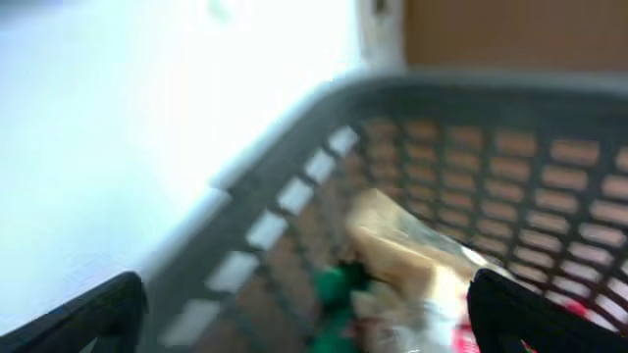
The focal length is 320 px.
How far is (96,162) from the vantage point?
0.281 metres

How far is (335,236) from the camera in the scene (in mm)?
309

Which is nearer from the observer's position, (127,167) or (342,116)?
(342,116)

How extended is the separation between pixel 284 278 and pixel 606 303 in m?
0.270

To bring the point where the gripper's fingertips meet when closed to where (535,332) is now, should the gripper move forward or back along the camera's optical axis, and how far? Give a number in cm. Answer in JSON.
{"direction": "back", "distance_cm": 2.6}

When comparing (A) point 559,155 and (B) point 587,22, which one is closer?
(A) point 559,155

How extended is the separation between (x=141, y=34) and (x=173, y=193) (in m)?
0.162

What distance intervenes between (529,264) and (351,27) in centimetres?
49.6

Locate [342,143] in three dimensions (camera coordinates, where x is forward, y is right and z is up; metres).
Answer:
(0.282, 0.025, 0.030)

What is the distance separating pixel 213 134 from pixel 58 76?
15.9 centimetres

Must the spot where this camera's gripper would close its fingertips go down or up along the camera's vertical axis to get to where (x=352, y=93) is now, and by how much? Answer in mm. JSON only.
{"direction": "up", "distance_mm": 106}

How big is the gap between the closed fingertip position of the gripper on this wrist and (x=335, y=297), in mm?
218

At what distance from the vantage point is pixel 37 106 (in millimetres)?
240

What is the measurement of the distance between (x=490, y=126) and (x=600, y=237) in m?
0.121

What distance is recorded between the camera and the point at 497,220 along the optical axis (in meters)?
0.287

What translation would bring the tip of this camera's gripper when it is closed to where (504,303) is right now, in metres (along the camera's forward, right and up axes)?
(-0.016, 0.049, 0.002)

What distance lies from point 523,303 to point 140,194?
0.334 metres

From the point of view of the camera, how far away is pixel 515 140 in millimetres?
237

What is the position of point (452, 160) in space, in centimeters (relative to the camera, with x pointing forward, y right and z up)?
(27.4, 11.9, 1.5)

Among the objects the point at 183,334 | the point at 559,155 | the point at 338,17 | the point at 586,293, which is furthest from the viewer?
the point at 338,17

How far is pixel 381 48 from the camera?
726mm

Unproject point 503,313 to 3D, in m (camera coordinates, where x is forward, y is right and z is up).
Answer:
(0.080, 0.048, -0.035)

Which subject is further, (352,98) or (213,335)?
(352,98)

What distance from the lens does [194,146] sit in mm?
363

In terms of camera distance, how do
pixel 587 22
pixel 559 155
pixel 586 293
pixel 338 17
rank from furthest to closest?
1. pixel 587 22
2. pixel 338 17
3. pixel 586 293
4. pixel 559 155

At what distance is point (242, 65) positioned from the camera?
39.9 centimetres

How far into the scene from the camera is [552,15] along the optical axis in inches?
26.32
